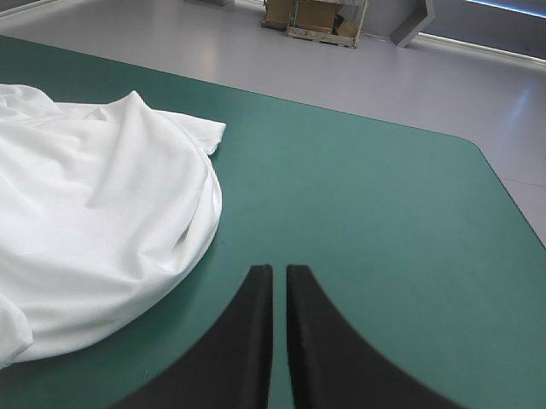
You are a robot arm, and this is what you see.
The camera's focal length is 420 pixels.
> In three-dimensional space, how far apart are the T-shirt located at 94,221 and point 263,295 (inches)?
I'd say 11.6 inches.
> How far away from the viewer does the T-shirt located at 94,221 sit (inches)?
Roughly 14.0 inches.
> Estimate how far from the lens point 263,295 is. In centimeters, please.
9.8 centimeters, roughly.
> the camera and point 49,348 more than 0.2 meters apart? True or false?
True
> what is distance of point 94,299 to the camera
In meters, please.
Maybe 0.286 meters.
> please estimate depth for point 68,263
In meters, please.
Looks like 0.308 meters.
